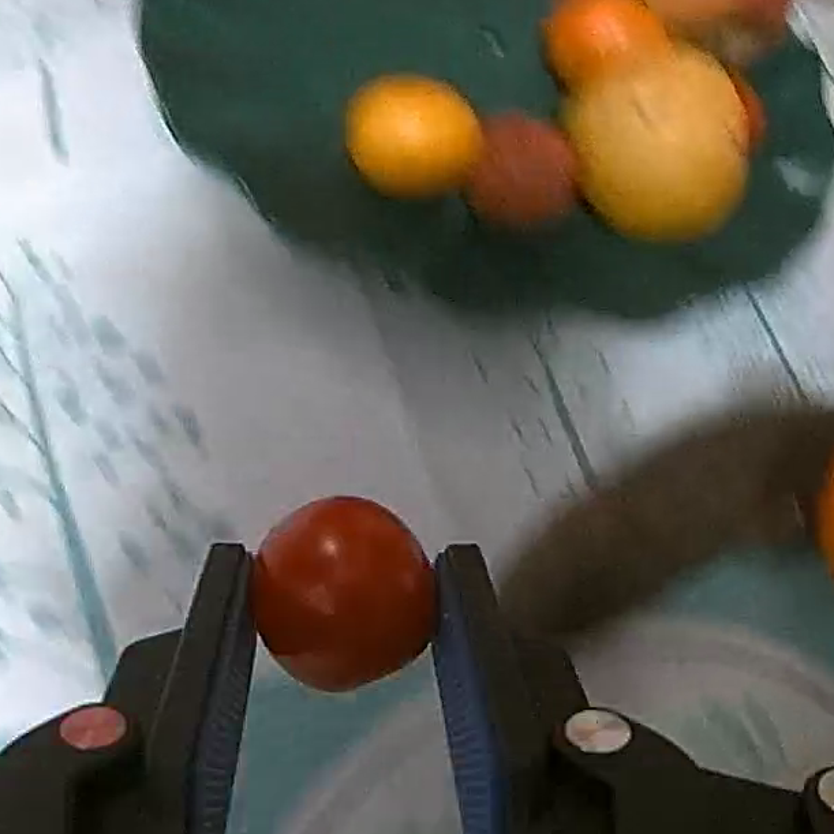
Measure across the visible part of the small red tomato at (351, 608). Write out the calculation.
Real span ≈ 2.7 cm
Edges: (291, 514), (391, 671)
Span in the image = √((391 - 291)² + (671 - 514)²) = 186 px
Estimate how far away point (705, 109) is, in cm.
20.3
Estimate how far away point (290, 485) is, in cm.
20.2
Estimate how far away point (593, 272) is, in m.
0.224
